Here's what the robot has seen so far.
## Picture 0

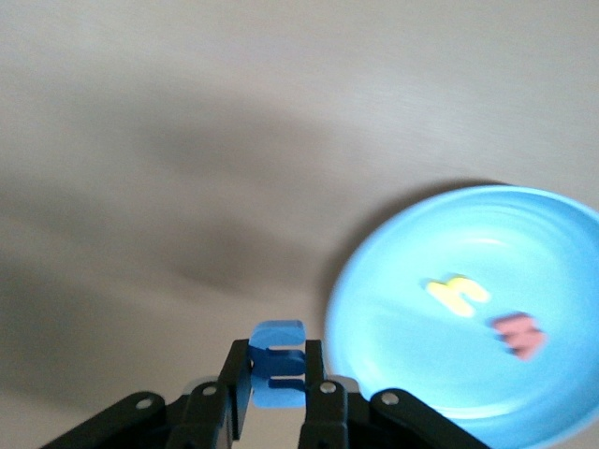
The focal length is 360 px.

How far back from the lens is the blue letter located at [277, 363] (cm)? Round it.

15cm.

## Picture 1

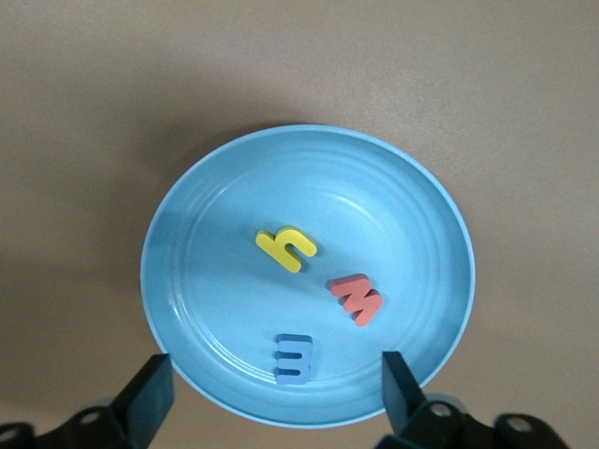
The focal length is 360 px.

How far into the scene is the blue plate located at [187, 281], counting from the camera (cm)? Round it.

23cm.

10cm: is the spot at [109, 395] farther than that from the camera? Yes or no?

Yes.

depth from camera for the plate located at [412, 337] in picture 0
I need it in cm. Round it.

26cm.

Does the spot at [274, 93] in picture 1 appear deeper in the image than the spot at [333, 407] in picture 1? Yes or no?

No.

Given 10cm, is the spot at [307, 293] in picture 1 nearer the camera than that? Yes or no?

No.

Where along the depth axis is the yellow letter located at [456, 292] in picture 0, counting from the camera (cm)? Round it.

24cm.

